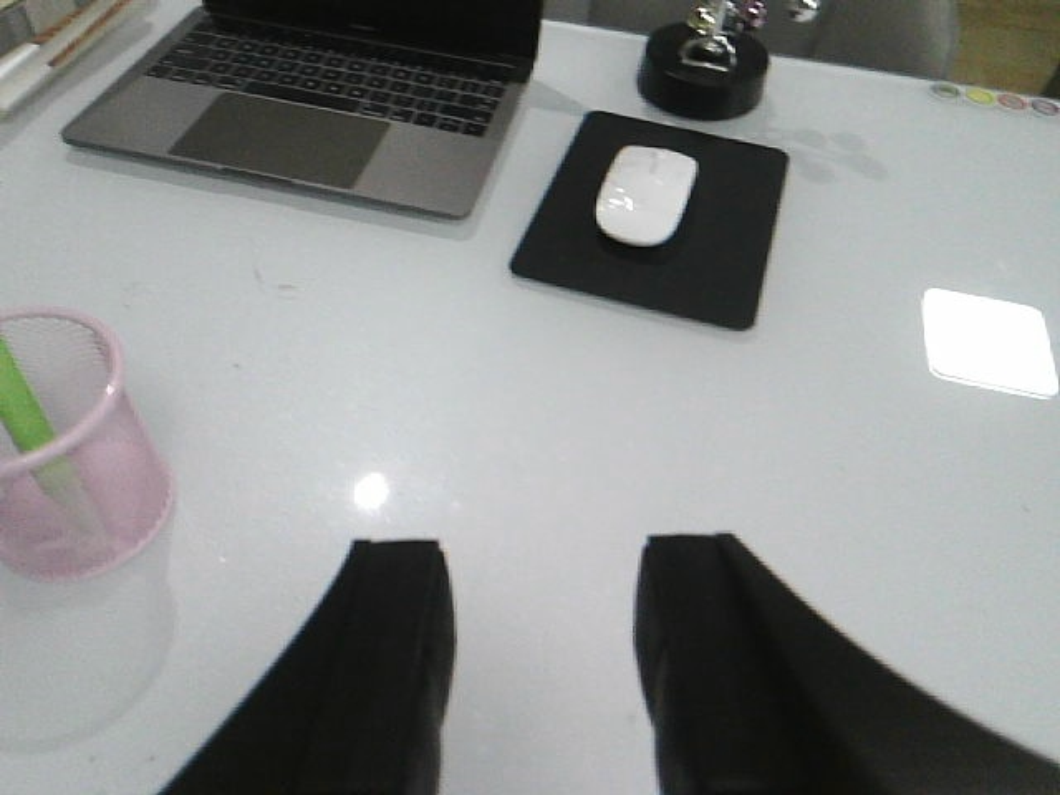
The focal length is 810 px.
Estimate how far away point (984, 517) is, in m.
0.43
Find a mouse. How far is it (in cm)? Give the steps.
Pixel: (650, 181)
Edge pixels: (604, 181), (684, 209)
Size in pixels = sqrt((684 - 604)**2 + (209 - 181)**2) = 85 px
Actual size ~ 5.8 cm
Depth = focal length * actual size / size in pixels = 810 * 5.8 / 85 = 55.3 cm
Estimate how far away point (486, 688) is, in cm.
36.1
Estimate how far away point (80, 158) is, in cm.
58.5
